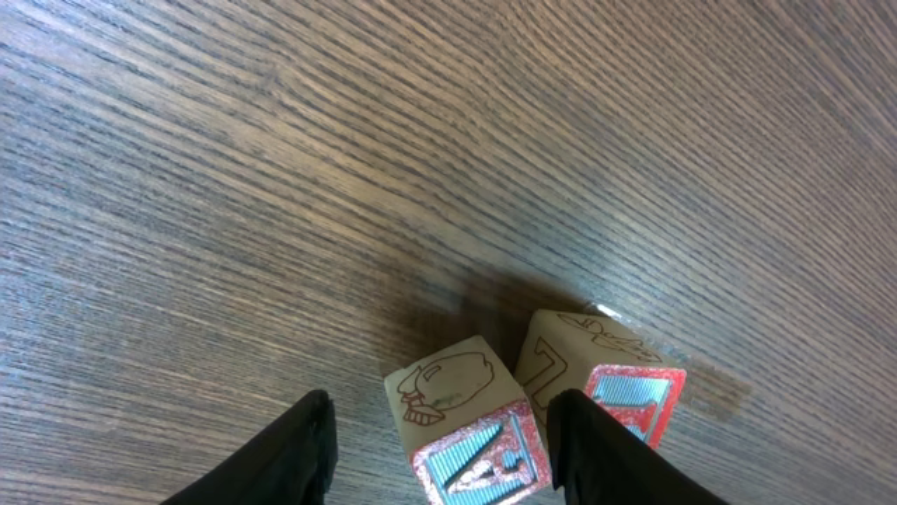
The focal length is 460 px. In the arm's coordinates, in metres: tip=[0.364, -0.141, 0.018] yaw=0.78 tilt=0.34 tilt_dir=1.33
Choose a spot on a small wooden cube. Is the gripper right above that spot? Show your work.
Small wooden cube: pixel (463, 413)
Going straight down, the gripper lands at: (417, 355)
Offset right in the picture ≈ 0.006 m
Offset up in the picture ≈ -0.004 m
Picture right, in the arm's axes = (cos(yaw), sin(yaw)) = (cos(0.78), sin(0.78)) = (0.711, 0.703)
Picture up, in the arm's axes = (-sin(yaw), cos(yaw)) = (-0.703, 0.711)
Move = offset right × picture right + offset up × picture up = 0.006 × (0.711, 0.703) + (-0.004) × (-0.703, 0.711) = (0.007, 0.001) m
New position = tip + move = (0.364, -0.141) + (0.007, 0.001) = (0.371, -0.140) m
Distance to move = √(0.007² + 0.001²) = 0.007 m
Lined up (within 0.02 m)? 0.007 < 0.02, so yes
